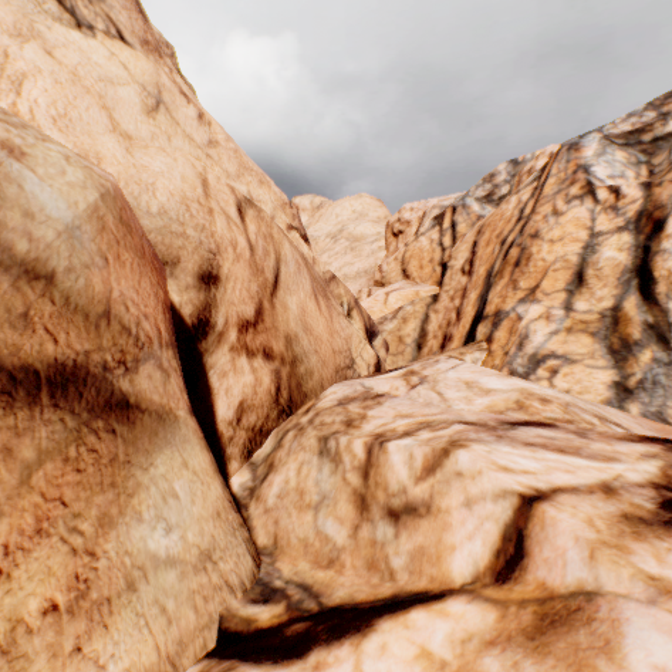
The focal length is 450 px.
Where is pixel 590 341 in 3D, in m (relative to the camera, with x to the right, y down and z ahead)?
(6.89, 0.10, 13.04)

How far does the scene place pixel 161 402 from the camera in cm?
449

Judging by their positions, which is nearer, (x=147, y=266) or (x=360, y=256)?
(x=147, y=266)

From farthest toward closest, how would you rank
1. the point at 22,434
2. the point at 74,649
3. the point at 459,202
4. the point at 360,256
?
the point at 360,256
the point at 459,202
the point at 22,434
the point at 74,649

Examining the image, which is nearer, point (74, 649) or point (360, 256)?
point (74, 649)

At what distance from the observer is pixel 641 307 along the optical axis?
39.9 feet

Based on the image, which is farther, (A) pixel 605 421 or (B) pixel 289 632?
(A) pixel 605 421

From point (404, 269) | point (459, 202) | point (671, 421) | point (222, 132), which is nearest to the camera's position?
point (222, 132)

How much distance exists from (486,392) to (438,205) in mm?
31777

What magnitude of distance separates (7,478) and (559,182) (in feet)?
60.1

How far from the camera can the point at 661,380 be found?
38.3ft

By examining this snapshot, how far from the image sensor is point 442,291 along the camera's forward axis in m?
24.4

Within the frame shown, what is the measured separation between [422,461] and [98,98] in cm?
742

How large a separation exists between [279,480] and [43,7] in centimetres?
885

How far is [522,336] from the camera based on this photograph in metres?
14.2

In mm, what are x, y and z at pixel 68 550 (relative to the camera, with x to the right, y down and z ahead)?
(-1927, 1531, 3205)

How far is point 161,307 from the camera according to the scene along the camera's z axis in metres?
4.70

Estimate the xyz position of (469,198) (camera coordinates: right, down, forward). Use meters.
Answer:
(9.17, -9.71, 32.05)

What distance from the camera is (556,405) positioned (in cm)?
641

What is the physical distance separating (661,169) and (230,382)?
622 inches

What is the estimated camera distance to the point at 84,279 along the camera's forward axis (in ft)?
12.9

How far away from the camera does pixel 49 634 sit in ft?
9.44

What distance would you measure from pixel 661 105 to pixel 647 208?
276 inches
